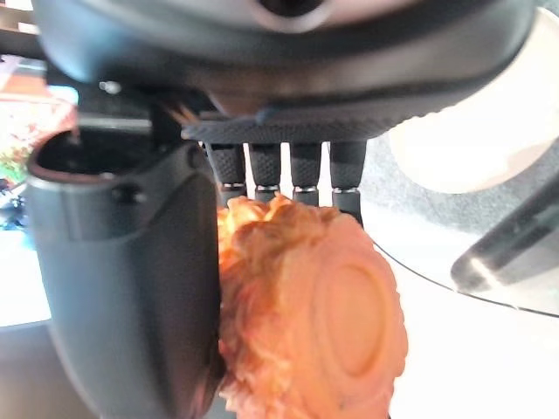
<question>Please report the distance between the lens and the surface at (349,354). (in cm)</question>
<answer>8.2 cm</answer>
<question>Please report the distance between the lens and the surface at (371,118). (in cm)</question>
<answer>6.0 cm</answer>
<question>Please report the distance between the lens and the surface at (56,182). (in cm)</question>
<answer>4.0 cm</answer>
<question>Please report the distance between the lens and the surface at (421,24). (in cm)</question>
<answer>3.9 cm</answer>
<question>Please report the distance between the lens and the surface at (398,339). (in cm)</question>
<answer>9.4 cm</answer>
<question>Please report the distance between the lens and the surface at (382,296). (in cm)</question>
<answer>9.2 cm</answer>
